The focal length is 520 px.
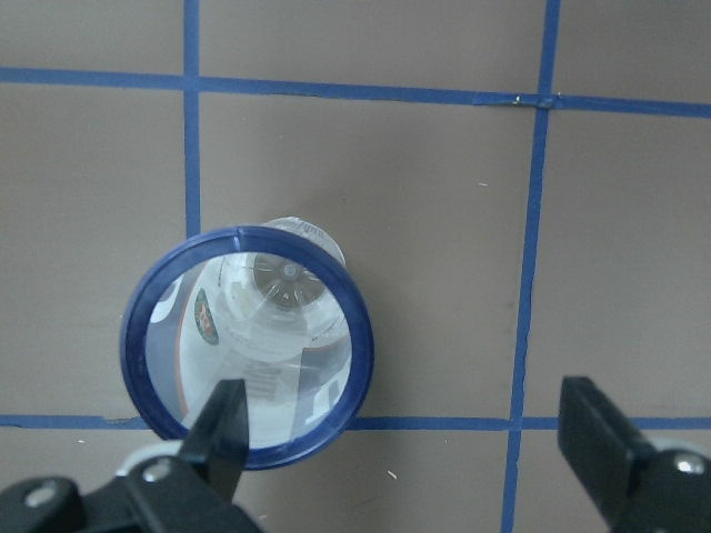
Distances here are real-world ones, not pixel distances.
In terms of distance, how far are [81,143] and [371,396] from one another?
0.865 feet

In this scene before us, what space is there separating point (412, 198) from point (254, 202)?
0.109m

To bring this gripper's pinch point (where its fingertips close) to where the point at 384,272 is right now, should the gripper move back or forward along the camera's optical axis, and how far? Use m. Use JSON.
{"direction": "forward", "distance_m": 0.209}

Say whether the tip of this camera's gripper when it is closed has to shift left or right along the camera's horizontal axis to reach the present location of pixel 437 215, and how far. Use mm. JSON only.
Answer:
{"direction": "right", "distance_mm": 40}

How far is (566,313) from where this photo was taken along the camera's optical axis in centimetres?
38.2

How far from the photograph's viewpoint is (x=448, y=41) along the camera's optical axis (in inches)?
13.85

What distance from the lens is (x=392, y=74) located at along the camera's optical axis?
35.2 cm

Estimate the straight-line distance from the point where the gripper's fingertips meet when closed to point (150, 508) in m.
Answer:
0.086

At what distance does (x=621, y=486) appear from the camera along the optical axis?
0.108 meters

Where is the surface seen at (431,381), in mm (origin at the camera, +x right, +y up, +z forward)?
(49, -86, 381)

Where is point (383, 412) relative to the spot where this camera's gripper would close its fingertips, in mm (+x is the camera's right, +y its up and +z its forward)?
(3, -70, 222)

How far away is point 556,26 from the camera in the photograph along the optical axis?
1.166 ft

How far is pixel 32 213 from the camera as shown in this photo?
346mm

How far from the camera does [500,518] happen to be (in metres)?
0.399

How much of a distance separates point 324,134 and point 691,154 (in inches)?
10.40

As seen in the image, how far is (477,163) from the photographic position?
14.31 inches

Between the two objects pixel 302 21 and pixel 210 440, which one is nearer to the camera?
pixel 210 440

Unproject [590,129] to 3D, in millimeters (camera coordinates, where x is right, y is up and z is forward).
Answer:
(159, 96, 366)

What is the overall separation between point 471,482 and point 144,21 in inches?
15.65

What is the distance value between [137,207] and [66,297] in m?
0.079

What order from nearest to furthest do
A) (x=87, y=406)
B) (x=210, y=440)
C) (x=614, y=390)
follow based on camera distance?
(x=210, y=440)
(x=87, y=406)
(x=614, y=390)

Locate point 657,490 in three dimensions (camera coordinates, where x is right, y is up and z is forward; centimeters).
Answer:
(5.2, -4.0, 9.1)

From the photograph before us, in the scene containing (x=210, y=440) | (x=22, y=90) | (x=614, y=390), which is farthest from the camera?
(x=614, y=390)

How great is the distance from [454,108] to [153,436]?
0.315 m

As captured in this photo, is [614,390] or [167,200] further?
[614,390]

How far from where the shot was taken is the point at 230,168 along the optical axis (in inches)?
13.85

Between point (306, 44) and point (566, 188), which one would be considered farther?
point (566, 188)
